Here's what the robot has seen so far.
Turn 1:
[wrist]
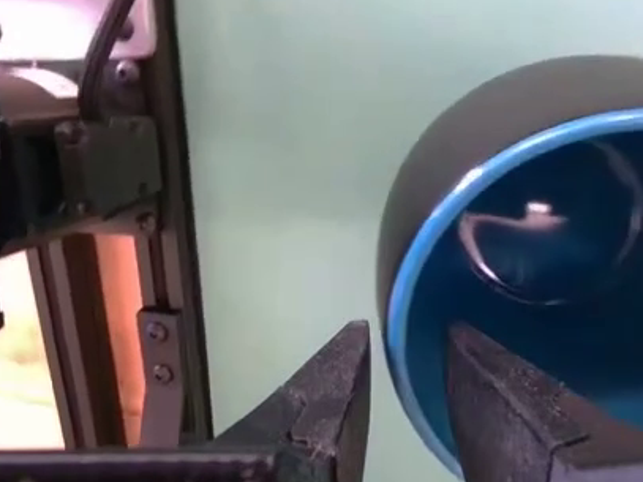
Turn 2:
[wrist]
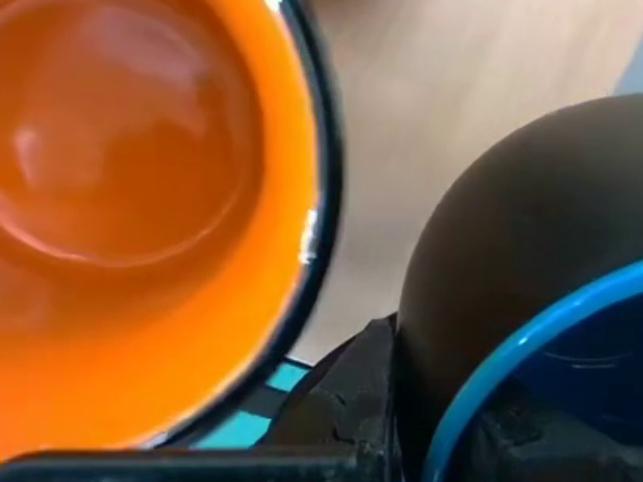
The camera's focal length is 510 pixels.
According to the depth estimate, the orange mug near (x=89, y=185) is 16.0 centimeters from the camera.
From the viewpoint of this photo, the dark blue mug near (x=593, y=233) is 6.6 centimeters away.
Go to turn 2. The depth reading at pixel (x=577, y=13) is 17.3 centimeters.
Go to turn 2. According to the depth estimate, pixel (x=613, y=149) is 7.6 centimeters from the camera.
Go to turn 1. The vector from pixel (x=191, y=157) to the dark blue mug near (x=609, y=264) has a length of 15.8 centimeters.
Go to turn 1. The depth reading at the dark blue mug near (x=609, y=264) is 15.9 centimeters.
